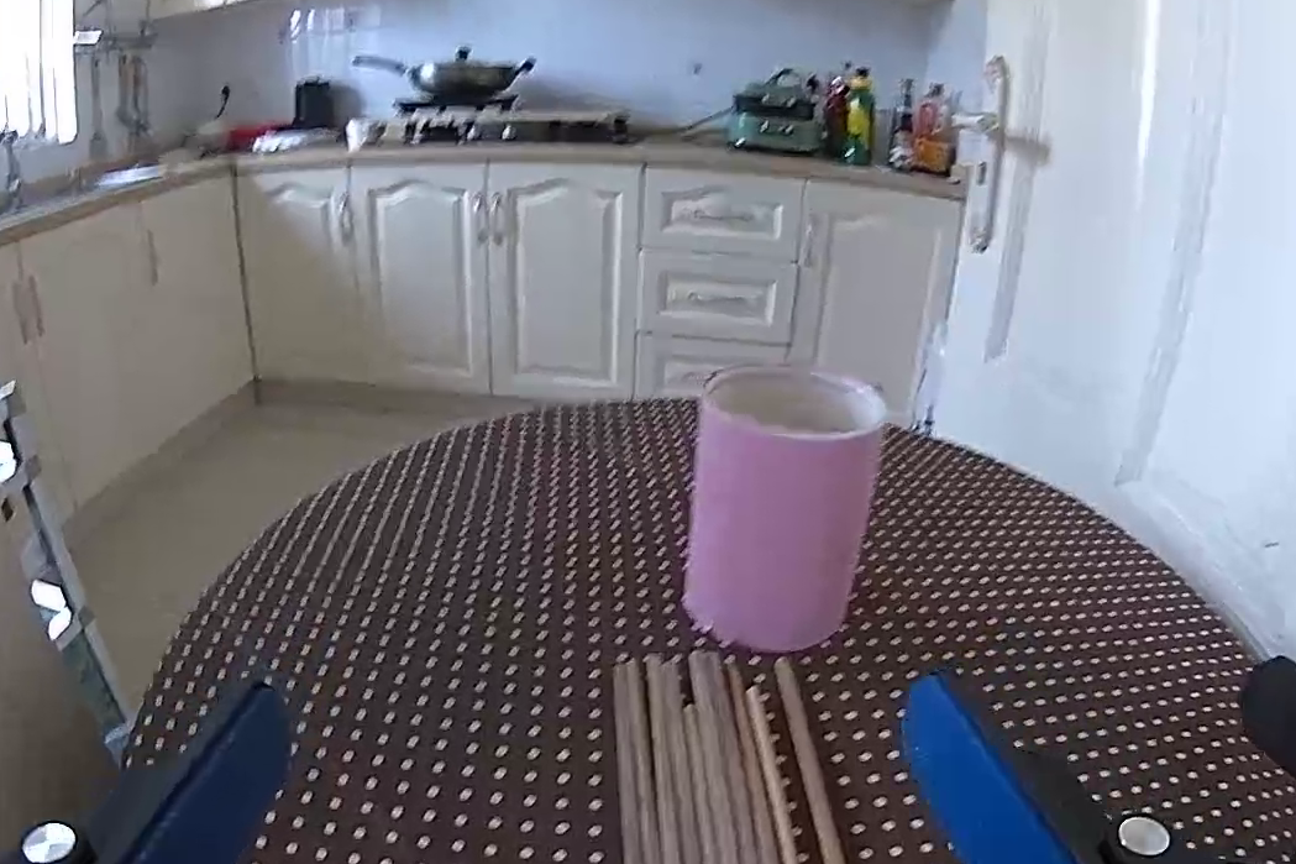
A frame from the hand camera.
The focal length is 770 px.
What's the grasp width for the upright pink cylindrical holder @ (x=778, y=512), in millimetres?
Around 77 mm, I'd say.
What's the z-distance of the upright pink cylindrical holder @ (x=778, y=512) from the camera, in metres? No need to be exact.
Approximately 0.30 m.
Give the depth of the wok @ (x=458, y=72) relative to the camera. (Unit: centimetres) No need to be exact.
The wok @ (x=458, y=72) sits about 191 cm away.
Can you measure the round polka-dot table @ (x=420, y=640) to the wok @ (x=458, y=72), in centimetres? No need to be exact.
Approximately 200 cm.
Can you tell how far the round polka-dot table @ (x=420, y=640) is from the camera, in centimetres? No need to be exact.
Somewhere near 33 cm.
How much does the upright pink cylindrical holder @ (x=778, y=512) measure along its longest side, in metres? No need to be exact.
0.13 m.
